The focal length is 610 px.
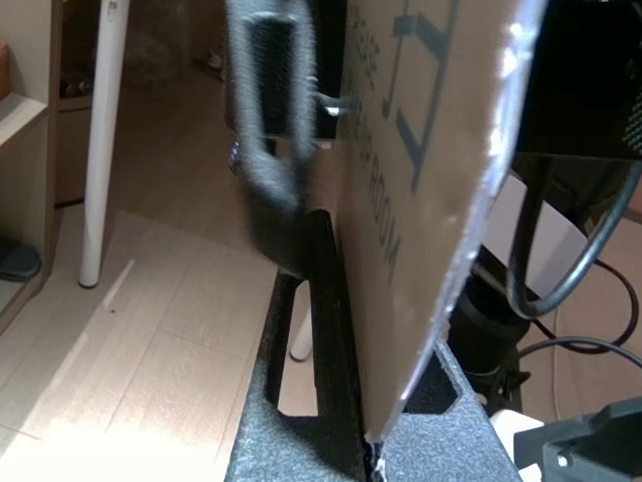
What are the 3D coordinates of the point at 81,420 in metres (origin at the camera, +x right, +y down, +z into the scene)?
(-0.413, 0.310, 1.004)

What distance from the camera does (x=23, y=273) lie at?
1076mm

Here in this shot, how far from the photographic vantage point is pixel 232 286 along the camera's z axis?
4.406 ft

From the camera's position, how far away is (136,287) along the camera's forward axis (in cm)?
125.5

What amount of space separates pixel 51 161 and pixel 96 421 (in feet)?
1.500

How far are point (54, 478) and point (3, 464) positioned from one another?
8.2 centimetres

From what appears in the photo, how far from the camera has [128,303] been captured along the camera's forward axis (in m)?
1.219

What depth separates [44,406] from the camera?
1.001 metres

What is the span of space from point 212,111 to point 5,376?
41.89 inches

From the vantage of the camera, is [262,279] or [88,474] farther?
[262,279]

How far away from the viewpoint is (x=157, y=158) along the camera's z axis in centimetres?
159.2

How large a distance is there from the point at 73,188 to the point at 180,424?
61.1 cm

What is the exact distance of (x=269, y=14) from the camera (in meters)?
0.124

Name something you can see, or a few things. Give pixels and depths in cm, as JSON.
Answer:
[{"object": "white table leg", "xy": [98, 127], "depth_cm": 98.3}]

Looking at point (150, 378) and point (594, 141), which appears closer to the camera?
point (594, 141)

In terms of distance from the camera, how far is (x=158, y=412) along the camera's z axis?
106.4cm

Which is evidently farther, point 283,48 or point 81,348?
point 81,348

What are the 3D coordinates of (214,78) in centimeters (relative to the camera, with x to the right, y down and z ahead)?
(-35.5, -53.4, 199.0)
